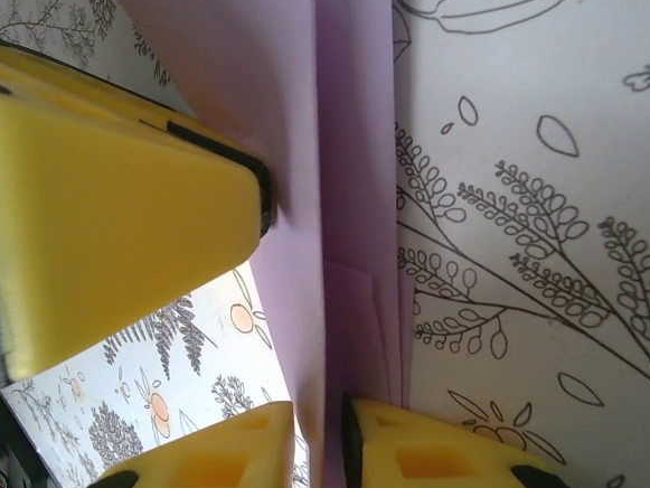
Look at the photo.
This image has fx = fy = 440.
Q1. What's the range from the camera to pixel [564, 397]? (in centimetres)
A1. ~6.6 centimetres.

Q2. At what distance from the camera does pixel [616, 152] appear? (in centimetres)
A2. ~5.6 centimetres.

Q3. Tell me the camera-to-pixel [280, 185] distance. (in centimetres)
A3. ~8.6 centimetres.

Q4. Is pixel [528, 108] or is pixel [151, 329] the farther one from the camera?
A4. Pixel [151, 329].

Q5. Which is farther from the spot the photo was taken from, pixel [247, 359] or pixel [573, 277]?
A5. Pixel [247, 359].

